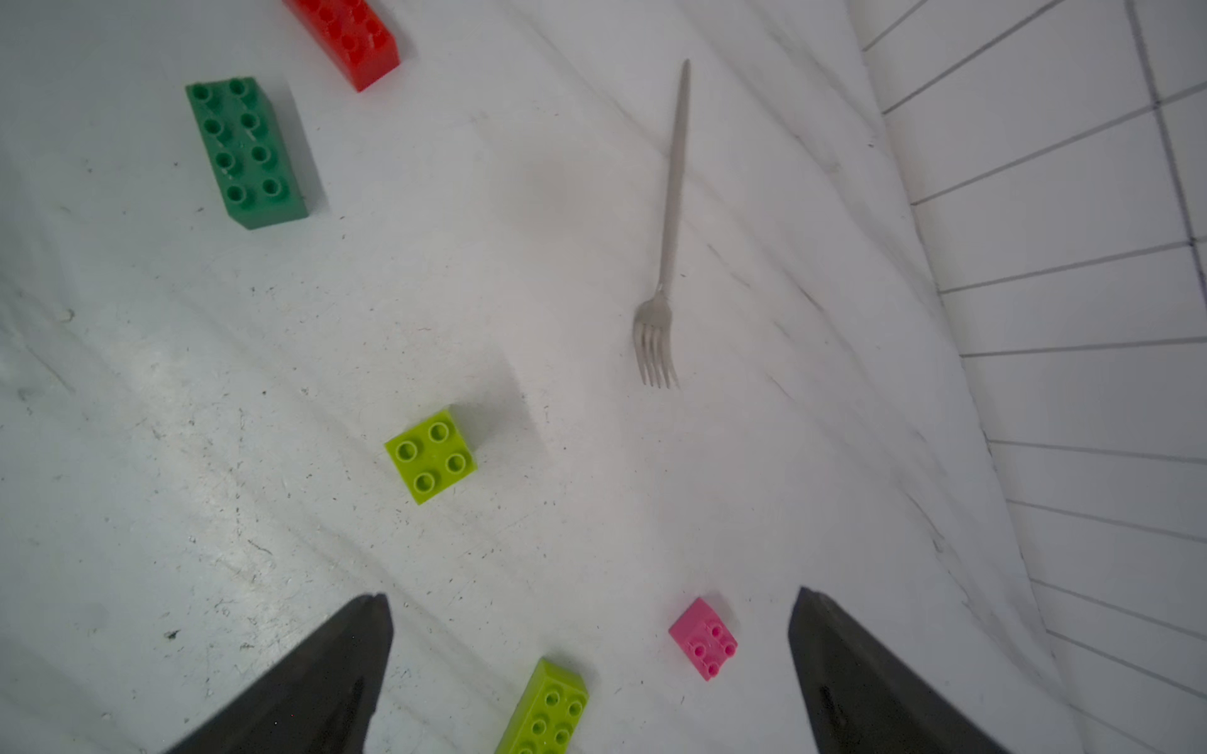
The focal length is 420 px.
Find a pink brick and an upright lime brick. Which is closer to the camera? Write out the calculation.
Pink brick: pixel (705, 638), depth ≈ 28.1 cm
Upright lime brick: pixel (430, 455), depth ≈ 21.7 cm
Compare the depths: 21.7 < 28.1
Closer to the camera: upright lime brick
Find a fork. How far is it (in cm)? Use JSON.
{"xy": [673, 190], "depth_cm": 30.1}
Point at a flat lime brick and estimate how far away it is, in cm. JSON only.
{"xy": [544, 709], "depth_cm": 25.2}
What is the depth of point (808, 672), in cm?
9.2
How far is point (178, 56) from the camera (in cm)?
22.6
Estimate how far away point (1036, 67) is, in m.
0.273
